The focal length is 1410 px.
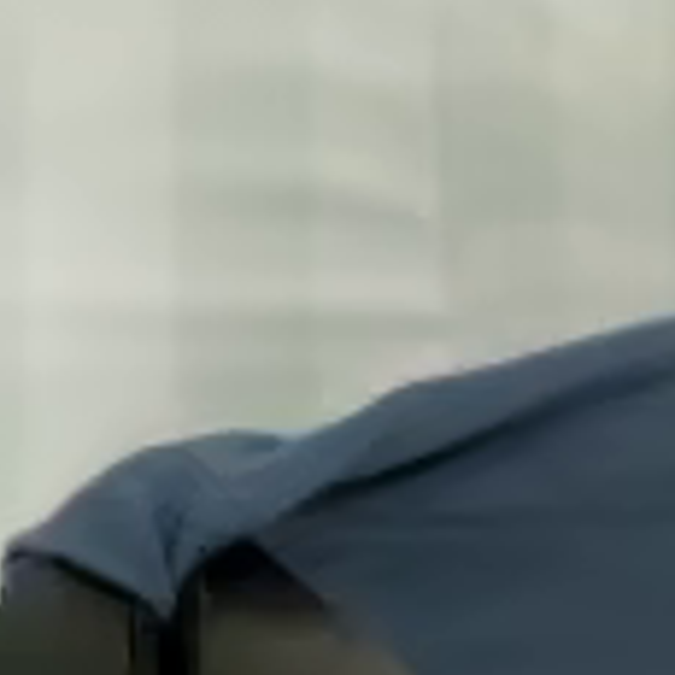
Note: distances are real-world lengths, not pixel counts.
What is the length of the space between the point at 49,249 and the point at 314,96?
0.084 m

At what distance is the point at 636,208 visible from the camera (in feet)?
1.346

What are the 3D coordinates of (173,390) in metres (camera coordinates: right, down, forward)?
(-0.040, 0.013, 0.345)

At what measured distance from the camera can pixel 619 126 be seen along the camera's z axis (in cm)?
41.2

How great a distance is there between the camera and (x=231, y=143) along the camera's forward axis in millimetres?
361

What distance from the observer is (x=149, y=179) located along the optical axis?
0.351 metres

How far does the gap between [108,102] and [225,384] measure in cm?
7.6

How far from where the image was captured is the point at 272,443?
0.354m

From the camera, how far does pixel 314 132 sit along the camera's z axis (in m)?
0.371

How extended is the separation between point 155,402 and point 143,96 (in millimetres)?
77

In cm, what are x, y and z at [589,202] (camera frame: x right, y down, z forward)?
(7.0, -3.8, 40.4)

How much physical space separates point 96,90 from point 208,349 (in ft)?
0.231

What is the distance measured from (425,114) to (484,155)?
20mm

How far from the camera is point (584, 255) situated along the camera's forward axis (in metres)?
0.401

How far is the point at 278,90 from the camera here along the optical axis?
0.369 meters

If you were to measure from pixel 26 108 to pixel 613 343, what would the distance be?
172 millimetres

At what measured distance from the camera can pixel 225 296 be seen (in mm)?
355

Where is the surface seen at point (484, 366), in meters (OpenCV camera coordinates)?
(0.039, 0.008, 0.381)
